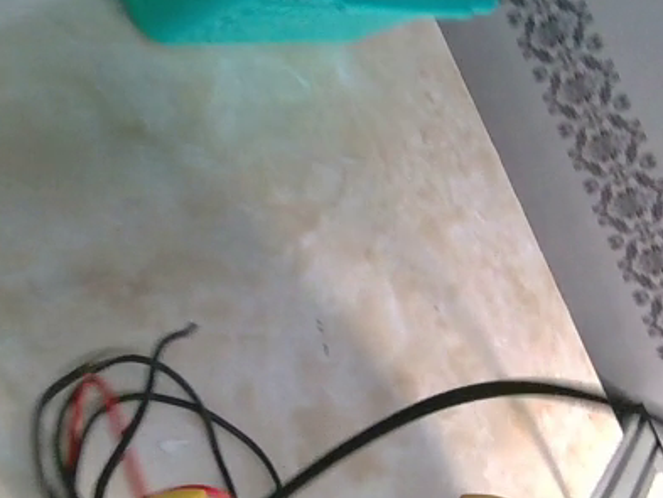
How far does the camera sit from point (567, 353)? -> 58.7 centimetres
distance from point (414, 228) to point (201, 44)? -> 19.3 centimetres
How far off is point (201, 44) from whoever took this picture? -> 38.6 centimetres
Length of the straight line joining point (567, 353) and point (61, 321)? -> 45.7 centimetres
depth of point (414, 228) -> 47.9 centimetres
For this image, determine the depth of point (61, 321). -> 26.7 centimetres
